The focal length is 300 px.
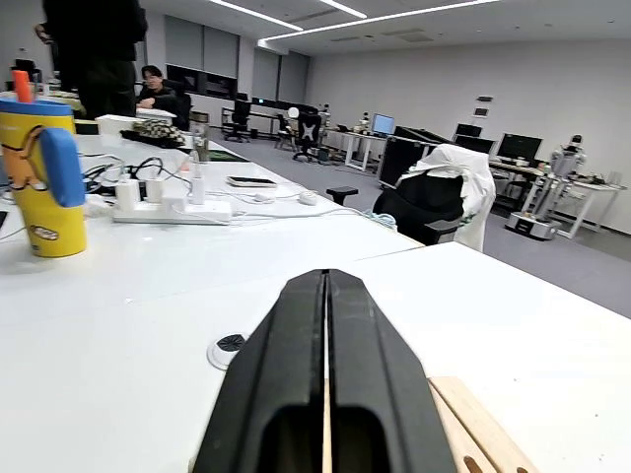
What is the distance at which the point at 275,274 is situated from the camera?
1.606 ft

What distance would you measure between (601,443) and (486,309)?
22.2 cm

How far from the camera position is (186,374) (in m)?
0.29

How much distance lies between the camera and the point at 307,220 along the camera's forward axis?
0.77m

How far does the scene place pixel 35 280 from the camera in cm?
38.7

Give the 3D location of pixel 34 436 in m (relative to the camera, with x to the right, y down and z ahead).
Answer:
(-0.214, 0.133, 0.217)

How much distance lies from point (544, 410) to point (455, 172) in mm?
1700

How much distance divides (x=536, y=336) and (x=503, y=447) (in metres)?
0.25

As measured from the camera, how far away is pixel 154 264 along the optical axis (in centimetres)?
46.3

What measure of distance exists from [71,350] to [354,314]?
34.7 cm

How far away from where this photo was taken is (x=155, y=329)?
0.34 meters

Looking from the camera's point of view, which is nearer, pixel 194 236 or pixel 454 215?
pixel 194 236

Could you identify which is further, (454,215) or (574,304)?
(454,215)

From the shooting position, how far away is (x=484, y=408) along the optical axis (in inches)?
10.86

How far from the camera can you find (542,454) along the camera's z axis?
263 mm

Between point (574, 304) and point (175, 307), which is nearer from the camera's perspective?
point (175, 307)

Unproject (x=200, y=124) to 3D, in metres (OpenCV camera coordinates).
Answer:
(-0.462, -0.505, 1.139)

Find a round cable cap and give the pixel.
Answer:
(229, 345)
